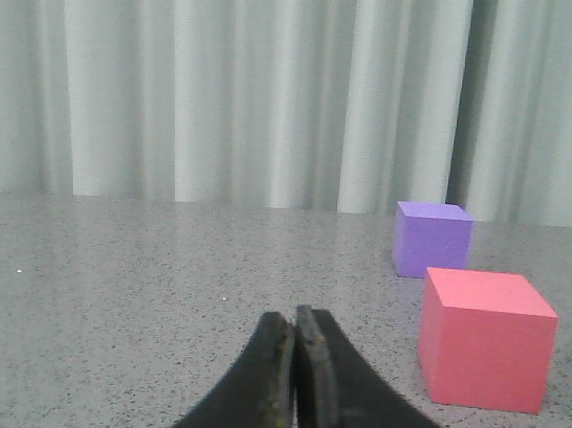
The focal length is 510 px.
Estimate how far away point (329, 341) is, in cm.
10.1
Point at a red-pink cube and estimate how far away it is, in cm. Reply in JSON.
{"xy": [488, 327], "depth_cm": 27.9}
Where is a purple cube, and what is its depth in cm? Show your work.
Position in the image: (433, 232)
Endpoints: (394, 237), (468, 244)
Size in the image = sqrt((468 - 394)**2 + (244 - 237)**2) = 74 px
Physical size ~ 6.7 cm
Depth = focal length * physical size / size in the image = 510 * 6.7 / 74 = 46.2 cm
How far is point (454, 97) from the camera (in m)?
0.670
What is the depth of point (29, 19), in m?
0.691
